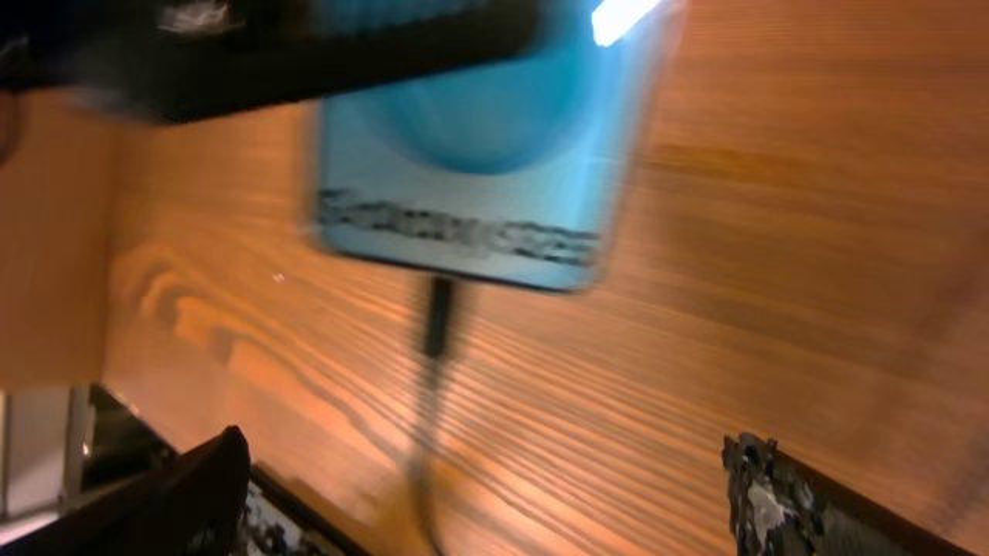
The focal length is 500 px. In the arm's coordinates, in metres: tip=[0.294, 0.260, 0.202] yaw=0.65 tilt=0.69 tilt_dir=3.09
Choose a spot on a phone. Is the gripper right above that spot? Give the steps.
Phone: at (475, 155)
Going straight down, the gripper lands at: (699, 339)
Gap right in the picture ≈ -0.010 m
Gap up in the picture ≈ 0.061 m
Picture right, in the arm's axes = (cos(yaw), sin(yaw)) = (cos(0.65), sin(0.65)) = (0.796, 0.605)
Picture up, in the arm's axes = (-sin(yaw), cos(yaw)) = (-0.605, 0.796)
Move = gap right * picture right + gap up * picture up = -0.010 * (0.796, 0.605) + 0.061 * (-0.605, 0.796) = (-0.045, 0.043) m
Target = tip + move = (0.294, 0.260) + (-0.045, 0.043) = (0.249, 0.303) m
Distance to move = sqrt((-0.045)^2 + 0.043^2) = 0.062 m
Lined up (within 0.02 m)? 0.062 >= 0.02, so no
